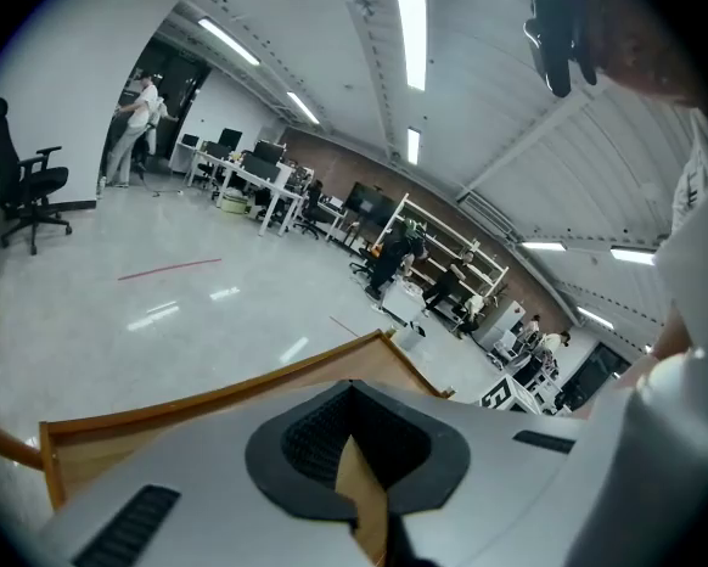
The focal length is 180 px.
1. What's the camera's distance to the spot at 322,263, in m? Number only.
2.962
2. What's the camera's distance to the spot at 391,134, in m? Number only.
3.190
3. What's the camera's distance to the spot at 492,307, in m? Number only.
4.493
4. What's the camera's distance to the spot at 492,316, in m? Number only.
4.311
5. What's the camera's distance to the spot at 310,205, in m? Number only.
3.704
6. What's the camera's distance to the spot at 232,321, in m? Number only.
1.040
